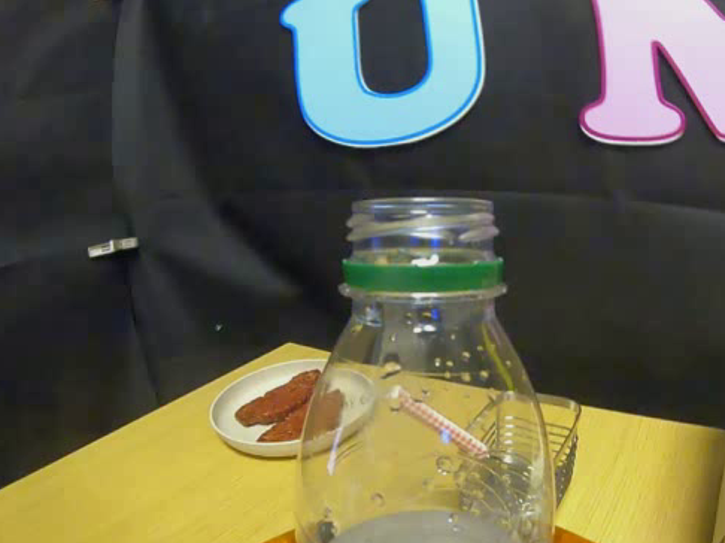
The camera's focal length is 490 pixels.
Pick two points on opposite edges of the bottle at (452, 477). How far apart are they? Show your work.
Real size ≈ 5.5 cm
Edge pixels: (299, 470), (551, 482)
Apparent size = √((551 - 299)² + (482 - 470)²) = 252 px
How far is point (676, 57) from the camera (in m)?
0.388
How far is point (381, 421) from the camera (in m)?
0.094
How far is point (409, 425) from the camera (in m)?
0.093
